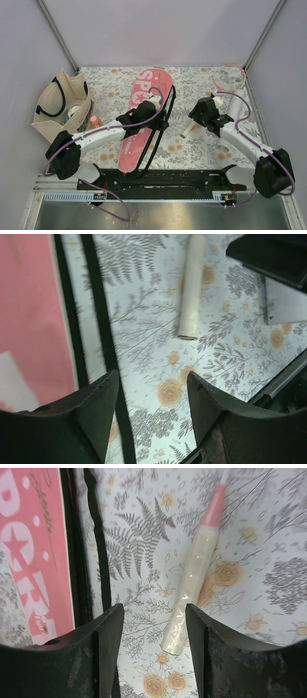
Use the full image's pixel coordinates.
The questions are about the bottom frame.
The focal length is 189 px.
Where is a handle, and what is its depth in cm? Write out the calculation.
Location: (192, 587)
Endpoints: (188, 557), (209, 564)
Size in pixels = √((209 - 188)² + (564 - 557)²) = 22 px
Physical size ≈ 2.5 cm
Distance = focal length × physical size / size in pixels = 189 × 2.5 / 22 = 21.5 cm
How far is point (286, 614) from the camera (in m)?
0.202
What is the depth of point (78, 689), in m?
0.070
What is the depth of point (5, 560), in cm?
42.3
